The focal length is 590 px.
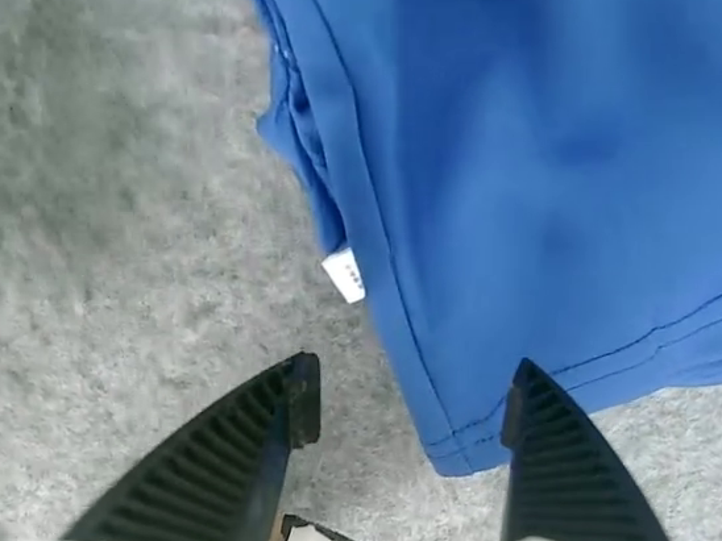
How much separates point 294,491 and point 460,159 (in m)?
0.178

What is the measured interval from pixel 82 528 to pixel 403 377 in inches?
3.36

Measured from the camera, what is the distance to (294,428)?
123mm

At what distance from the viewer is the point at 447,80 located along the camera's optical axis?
12.5 centimetres

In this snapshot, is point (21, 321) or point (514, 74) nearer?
point (514, 74)

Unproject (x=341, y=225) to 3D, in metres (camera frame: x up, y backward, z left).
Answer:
(0.011, -0.143, 0.005)

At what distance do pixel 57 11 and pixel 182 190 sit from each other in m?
0.058

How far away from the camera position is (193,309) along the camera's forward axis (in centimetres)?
21.0

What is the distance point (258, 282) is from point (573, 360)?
0.103 metres

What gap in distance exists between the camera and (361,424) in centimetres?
23.3

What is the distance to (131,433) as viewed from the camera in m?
0.243

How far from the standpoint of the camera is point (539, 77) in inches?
5.15

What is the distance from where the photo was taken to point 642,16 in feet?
0.416

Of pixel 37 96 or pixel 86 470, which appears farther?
pixel 86 470

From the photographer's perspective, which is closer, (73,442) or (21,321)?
(21,321)

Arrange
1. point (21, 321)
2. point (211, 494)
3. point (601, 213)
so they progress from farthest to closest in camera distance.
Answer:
point (21, 321) > point (601, 213) > point (211, 494)

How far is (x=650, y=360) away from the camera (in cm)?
16.2

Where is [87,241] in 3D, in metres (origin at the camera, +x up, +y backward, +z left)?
(0.010, -0.198, 0.090)

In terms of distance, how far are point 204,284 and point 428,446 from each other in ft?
0.310

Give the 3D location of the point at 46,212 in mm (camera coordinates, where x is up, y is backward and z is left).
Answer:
(19, -193, 102)

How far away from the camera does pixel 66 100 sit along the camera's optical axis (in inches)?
6.86

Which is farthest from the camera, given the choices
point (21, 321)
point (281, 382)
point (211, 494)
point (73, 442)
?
point (73, 442)

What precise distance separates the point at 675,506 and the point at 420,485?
10.7 cm
